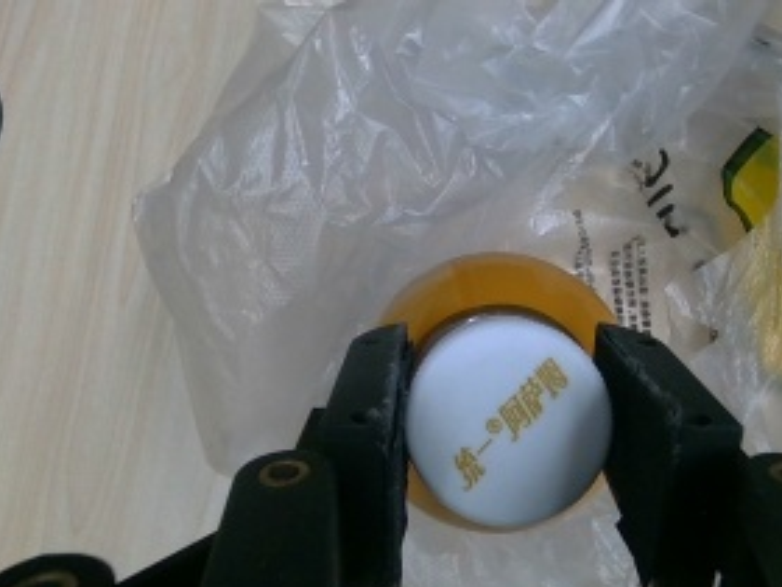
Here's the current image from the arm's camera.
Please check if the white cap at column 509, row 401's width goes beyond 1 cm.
Yep
